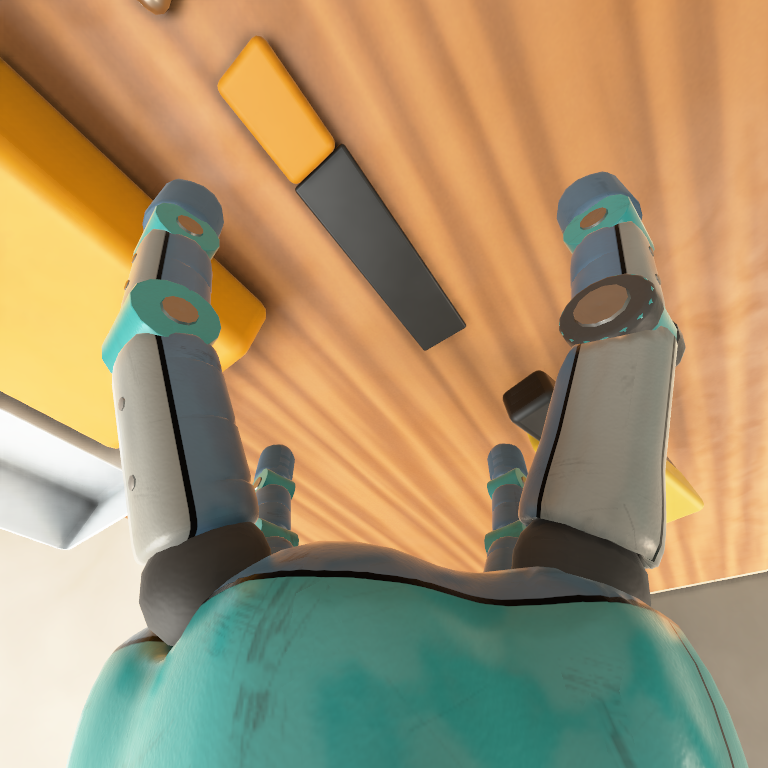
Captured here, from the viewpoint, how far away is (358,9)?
144 mm

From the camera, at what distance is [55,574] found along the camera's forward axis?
3.202 feet

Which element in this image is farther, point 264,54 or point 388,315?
point 388,315

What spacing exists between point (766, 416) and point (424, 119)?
1.196ft

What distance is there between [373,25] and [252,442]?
29.4 cm

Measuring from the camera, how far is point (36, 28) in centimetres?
14.8

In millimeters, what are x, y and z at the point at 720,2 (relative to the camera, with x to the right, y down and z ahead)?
(138, -157, 142)

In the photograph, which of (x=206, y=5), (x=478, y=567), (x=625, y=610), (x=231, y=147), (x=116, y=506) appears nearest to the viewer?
(x=625, y=610)

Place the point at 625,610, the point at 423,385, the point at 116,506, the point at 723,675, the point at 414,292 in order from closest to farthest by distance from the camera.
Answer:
the point at 625,610, the point at 414,292, the point at 423,385, the point at 116,506, the point at 723,675

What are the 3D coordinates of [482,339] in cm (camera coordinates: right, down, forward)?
(7.0, -3.2, 24.6)

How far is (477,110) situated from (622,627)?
0.20 meters

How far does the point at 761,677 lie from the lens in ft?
6.29

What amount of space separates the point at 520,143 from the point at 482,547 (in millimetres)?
436

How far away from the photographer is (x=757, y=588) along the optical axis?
2129 mm

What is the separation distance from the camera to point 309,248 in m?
0.21

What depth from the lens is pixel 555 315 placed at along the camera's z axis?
0.23 metres

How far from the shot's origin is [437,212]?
0.19m

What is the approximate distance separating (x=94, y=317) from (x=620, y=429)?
8.84 inches

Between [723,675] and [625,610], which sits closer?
[625,610]

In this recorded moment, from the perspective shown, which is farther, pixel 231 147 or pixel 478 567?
pixel 478 567

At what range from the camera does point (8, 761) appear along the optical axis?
77.9 cm

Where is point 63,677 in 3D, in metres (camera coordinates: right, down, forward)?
(-0.839, 0.768, 0.902)

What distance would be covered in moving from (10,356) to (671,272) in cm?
39.0
